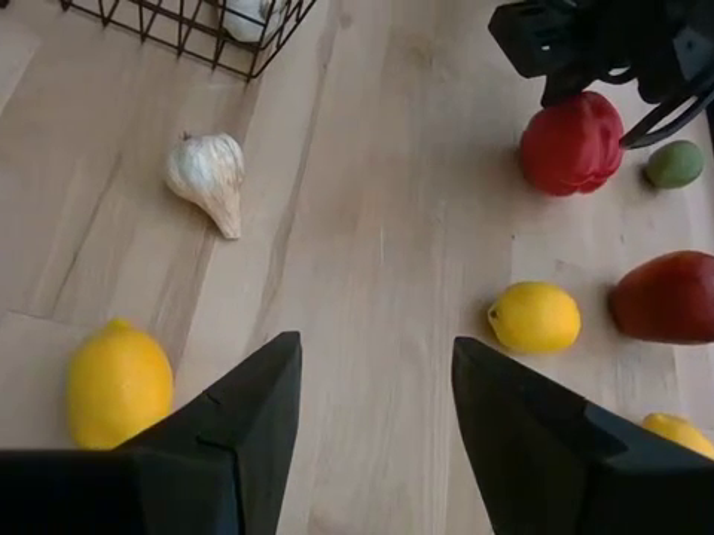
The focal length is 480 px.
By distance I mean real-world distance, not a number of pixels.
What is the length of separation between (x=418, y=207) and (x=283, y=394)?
12.40 inches

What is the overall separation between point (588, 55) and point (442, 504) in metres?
0.320

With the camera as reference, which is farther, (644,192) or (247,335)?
(644,192)

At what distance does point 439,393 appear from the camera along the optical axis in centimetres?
33.9

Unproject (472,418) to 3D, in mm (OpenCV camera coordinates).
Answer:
(22, 29, 94)

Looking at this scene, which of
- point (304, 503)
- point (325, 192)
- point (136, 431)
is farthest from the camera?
point (325, 192)

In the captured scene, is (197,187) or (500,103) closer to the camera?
(197,187)

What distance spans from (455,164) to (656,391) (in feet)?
0.873

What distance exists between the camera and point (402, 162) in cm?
39.1

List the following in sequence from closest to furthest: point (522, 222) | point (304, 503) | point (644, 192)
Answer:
point (304, 503) → point (522, 222) → point (644, 192)

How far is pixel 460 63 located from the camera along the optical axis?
461 millimetres

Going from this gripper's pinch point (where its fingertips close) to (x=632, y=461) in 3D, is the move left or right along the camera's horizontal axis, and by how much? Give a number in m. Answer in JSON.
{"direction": "right", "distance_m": 0.027}

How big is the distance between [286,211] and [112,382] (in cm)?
16.2

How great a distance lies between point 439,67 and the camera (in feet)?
1.464

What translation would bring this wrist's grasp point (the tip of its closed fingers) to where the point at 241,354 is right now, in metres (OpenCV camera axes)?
(-0.076, 0.034, 0.181)

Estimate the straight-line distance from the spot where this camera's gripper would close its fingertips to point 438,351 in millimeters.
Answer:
249

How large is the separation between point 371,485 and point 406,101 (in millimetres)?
303

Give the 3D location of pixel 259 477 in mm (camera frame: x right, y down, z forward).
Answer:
(-14, 31, 70)

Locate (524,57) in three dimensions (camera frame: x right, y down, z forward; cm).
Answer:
(11.1, -14.0, 32.4)

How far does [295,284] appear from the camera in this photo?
319mm

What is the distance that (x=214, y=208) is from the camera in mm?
292

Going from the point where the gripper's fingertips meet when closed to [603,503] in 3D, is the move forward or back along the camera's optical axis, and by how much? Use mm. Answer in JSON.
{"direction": "back", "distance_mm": 52}

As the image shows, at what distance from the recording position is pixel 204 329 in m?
0.286

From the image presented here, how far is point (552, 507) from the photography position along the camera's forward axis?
0.068m

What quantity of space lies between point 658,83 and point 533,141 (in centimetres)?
10.1

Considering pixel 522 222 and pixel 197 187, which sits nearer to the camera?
pixel 197 187

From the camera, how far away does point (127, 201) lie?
28.9 cm
